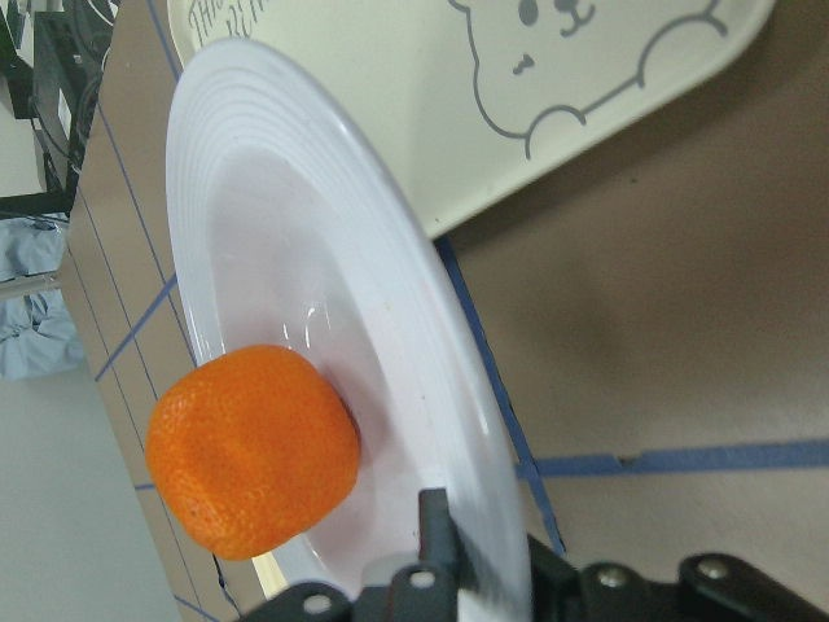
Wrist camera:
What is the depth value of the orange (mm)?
185 millimeters.
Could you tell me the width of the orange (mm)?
66 millimeters.
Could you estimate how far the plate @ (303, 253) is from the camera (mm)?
220 millimeters.
